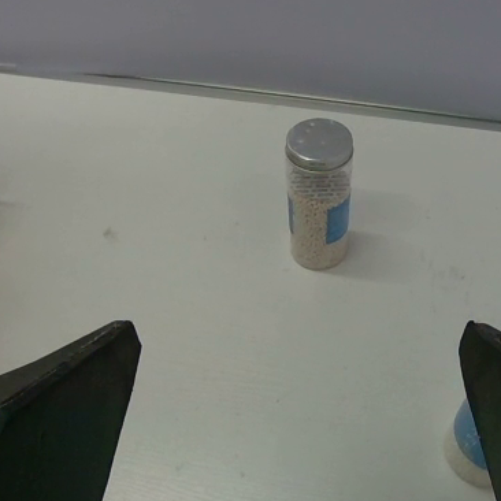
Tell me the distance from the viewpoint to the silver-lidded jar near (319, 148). 446 mm
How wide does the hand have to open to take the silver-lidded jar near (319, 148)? 54 mm
